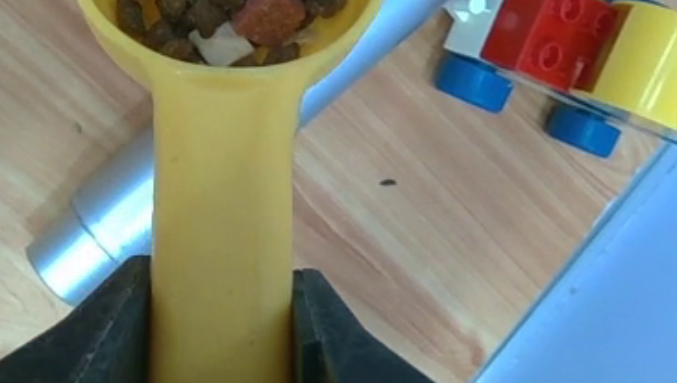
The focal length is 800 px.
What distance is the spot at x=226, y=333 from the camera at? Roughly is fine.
0.11 meters

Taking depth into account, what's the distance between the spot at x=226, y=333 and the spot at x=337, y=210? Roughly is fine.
0.19 meters

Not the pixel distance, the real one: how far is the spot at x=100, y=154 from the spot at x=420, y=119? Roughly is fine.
0.12 meters

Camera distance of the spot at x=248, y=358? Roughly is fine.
0.11 meters

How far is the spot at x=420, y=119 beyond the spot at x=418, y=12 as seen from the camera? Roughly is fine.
0.06 meters

